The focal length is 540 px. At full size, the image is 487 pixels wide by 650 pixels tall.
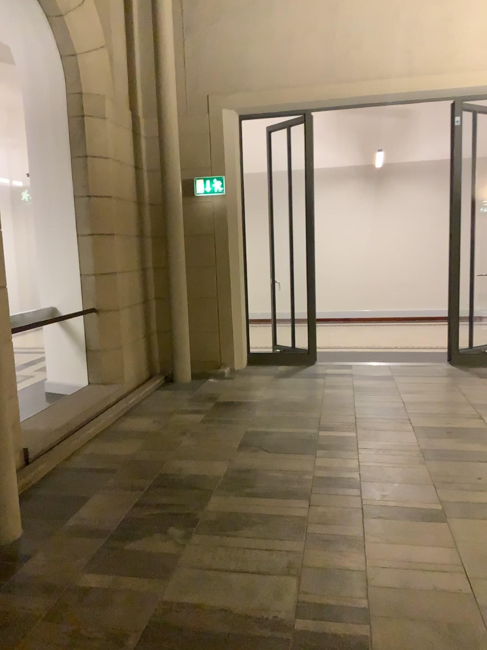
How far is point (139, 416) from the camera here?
16.4ft

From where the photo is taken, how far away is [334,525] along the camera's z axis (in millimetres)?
2928

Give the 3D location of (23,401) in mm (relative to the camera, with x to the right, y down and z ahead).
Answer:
(-1668, 632, 4105)

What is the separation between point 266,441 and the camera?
4211mm

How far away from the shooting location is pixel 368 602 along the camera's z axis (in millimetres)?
2311

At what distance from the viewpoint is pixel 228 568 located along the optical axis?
2.57 meters

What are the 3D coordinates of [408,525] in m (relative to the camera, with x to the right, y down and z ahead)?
(0.89, 1.11, 2.90)

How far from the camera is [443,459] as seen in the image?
12.2 ft

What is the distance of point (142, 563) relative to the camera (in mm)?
2631

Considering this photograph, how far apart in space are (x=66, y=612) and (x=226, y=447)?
1960 millimetres

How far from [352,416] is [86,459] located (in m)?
2.24

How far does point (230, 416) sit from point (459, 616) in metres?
2.89

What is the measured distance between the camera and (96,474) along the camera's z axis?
3680 mm

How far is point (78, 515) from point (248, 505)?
3.23ft

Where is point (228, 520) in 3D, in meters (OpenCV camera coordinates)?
(-0.08, 1.13, 3.02)

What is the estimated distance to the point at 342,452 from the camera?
3.94 m

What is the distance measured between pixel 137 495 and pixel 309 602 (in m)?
1.41
